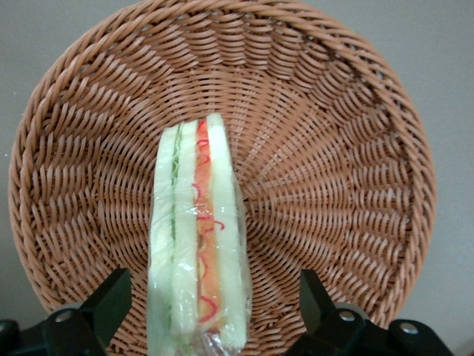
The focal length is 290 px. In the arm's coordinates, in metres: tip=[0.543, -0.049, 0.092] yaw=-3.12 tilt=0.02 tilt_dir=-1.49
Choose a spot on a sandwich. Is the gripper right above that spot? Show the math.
Sandwich: at (196, 237)
Where the gripper would land: (217, 274)
Gap right in the image ≈ -0.012 m
Gap up in the image ≈ 0.023 m
Image right, in the arm's axes = (cos(yaw), sin(yaw)) = (cos(-3.12), sin(-3.12)) = (-1.000, -0.022)
Image up, in the arm's axes = (-sin(yaw), cos(yaw)) = (0.022, -1.000)
Move = gap right · image right + gap up · image up = -0.012 · (-1.000, -0.022) + 0.023 · (0.022, -1.000) = (0.013, -0.023) m
New position = tip + move = (0.543, -0.049) + (0.013, -0.023) = (0.556, -0.072) m
Distance to move = √(0.013² + (-0.023)²) = 0.026 m
Lined up (within 0.02 m)? 0.026 ≥ 0.02, so no
